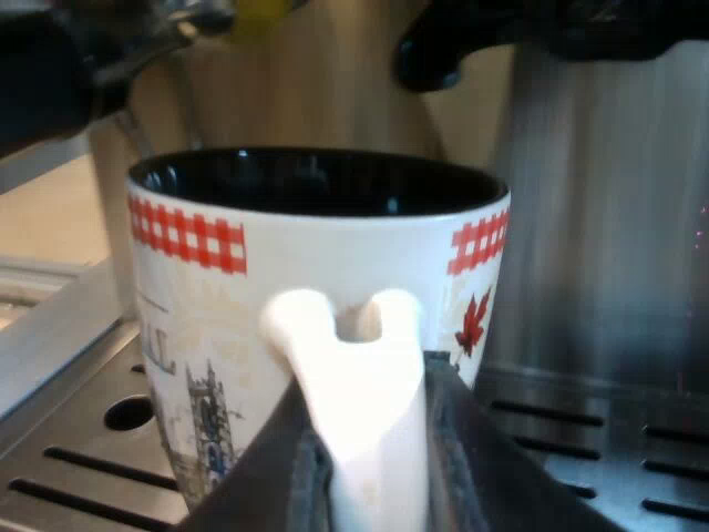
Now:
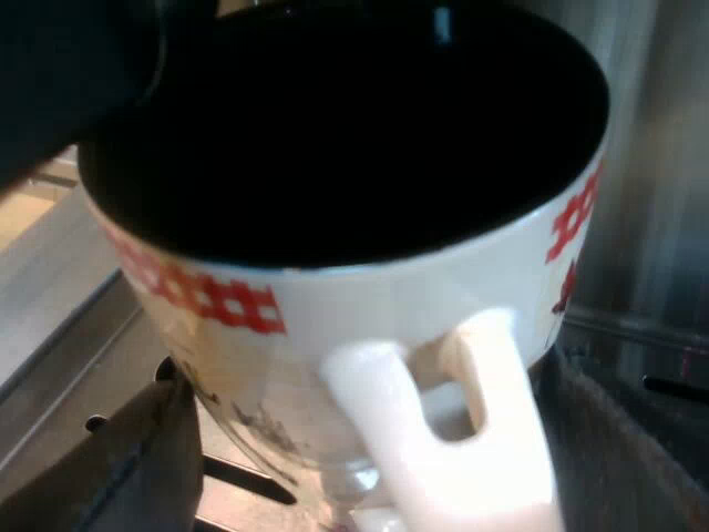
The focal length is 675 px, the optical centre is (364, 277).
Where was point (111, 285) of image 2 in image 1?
[71, 365]
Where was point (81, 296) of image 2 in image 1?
[45, 375]
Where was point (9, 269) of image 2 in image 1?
out of view
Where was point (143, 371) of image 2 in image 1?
[91, 423]
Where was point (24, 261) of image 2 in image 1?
[0, 352]
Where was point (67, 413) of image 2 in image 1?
[23, 457]
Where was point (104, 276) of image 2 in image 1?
[66, 360]
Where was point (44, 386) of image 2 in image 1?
[7, 438]
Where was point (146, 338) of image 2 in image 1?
[96, 401]
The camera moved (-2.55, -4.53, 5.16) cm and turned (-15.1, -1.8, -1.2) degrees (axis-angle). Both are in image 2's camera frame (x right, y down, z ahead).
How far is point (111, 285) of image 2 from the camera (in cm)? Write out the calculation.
In image 1: (71, 365)
Lens distortion: small
Without the rotation = (71, 365) rotated by (15.1, 1.8, 1.2) degrees = (96, 180)
Disparity in y = 180 − 285 = -105 px
Pixels from centre = 180 − 277 = -97 px
Depth = (focal length × move down − pixels from centre × move ahead) ÷ disparity = (675 × (-4.53) − (-97) × 5.16) ÷ (-105) = (-3057.75 − (-500.52)) ÷ (-105) = -2557.23 ÷ (-105) = 24.4 cm
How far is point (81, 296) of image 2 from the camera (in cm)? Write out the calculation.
In image 1: (45, 375)
Lens distortion: small
Without the rotation = (45, 375) rotated by (15.1, 1.8, 1.2) degrees = (71, 190)
Disparity in y = 190 − 296 = -106 px
Pixels from centre = 190 − 277 = -87 px
Depth = (focal length × move down − pixels from centre × move ahead) ÷ disparity = (675 × (-4.53) − (-87) × 5.16) ÷ (-106) = (-3057.75 − (-448.92)) ÷ (-106) = -2608.83 ÷ (-106) = 24.6 cm
